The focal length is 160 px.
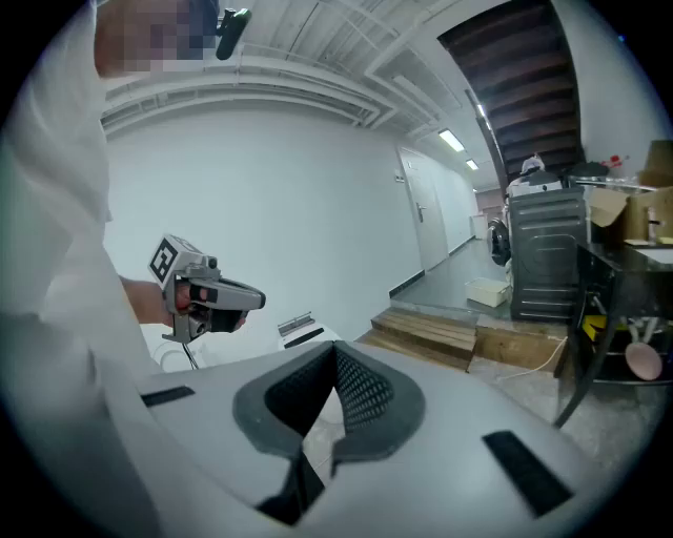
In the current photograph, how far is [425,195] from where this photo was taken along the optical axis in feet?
7.747

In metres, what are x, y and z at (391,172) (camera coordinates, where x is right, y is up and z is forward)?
(0.726, 1.254, 1.886)

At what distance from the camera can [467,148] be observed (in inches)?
111.96

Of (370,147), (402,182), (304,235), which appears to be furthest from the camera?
(402,182)

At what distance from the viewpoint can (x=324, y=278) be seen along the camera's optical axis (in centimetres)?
132.2

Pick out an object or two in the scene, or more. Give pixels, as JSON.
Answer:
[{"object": "dark appliance", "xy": [546, 259]}]

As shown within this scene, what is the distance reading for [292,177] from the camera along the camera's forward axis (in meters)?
1.175

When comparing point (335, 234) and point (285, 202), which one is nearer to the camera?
point (285, 202)

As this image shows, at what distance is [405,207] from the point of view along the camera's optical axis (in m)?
2.008

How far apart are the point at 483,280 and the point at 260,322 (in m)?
1.986

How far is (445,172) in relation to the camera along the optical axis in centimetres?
304.0

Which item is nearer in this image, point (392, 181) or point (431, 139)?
point (392, 181)

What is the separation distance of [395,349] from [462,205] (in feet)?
14.562

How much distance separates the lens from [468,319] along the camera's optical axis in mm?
1060

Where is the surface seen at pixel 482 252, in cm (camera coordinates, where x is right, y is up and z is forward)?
(288.5, 27.1, 251.3)

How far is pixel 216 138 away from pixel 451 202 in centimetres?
424.5

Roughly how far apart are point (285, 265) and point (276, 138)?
109.6 cm

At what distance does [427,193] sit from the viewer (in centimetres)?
240.3
